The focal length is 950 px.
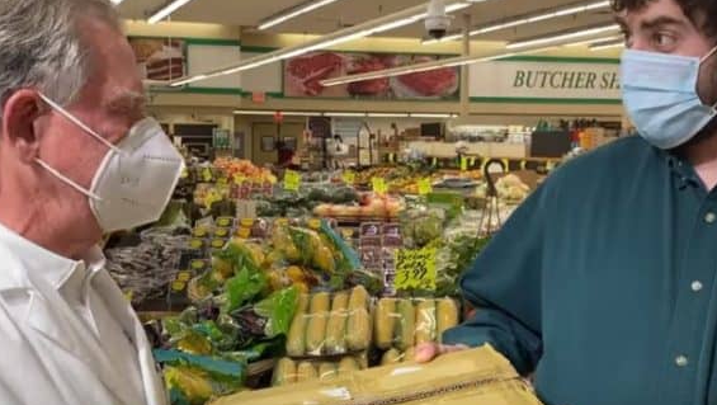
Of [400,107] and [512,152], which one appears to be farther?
[400,107]

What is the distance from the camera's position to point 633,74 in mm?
1718

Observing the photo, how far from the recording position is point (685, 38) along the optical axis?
165 centimetres

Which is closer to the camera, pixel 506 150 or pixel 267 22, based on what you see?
pixel 506 150

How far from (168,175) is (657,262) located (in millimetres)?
844

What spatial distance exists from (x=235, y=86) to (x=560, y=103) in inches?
323

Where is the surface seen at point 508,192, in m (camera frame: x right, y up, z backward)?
(1.33, 0.09, -8.54)

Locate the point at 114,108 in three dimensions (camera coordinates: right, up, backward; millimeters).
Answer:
(-382, 146, -1507)

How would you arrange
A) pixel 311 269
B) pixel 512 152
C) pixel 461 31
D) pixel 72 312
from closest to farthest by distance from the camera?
pixel 72 312, pixel 311 269, pixel 512 152, pixel 461 31

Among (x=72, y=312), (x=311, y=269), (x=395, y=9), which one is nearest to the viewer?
(x=72, y=312)

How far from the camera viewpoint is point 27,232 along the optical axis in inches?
57.4

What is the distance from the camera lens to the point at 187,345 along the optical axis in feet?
10.1

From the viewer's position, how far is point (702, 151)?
1687 mm

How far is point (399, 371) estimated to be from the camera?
1645 mm

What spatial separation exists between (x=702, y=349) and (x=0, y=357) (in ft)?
3.48

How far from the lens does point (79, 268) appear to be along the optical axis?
4.95 feet

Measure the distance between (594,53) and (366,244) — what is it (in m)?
21.1

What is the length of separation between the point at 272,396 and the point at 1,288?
0.47 m

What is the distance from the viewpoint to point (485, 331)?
1.91 m

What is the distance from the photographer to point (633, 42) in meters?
1.72

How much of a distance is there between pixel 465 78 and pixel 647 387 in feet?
70.2

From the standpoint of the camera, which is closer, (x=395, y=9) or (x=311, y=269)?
(x=311, y=269)

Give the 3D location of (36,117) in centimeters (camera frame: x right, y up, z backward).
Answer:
(-49, 13, -144)
